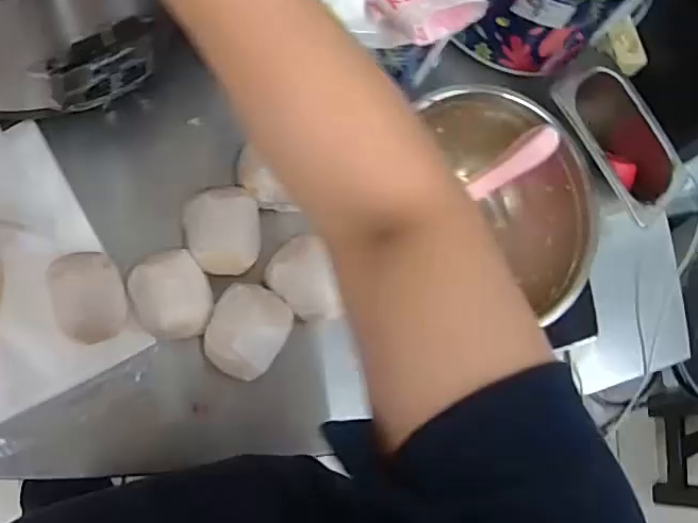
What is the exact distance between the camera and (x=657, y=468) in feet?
4.981

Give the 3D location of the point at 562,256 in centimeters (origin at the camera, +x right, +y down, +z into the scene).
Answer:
(22.9, 0.2, 67.4)

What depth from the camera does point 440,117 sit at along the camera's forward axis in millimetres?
658

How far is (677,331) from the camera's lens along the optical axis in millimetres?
735

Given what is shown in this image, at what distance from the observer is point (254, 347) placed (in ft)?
1.910

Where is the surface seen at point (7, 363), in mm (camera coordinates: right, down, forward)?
(-310, 105, 553)

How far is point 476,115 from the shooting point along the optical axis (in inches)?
25.62

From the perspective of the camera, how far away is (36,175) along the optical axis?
58.9 cm

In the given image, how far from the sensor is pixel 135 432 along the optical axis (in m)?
0.574

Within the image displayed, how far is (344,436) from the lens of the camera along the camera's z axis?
29.0 centimetres

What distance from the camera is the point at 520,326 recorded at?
28.0cm
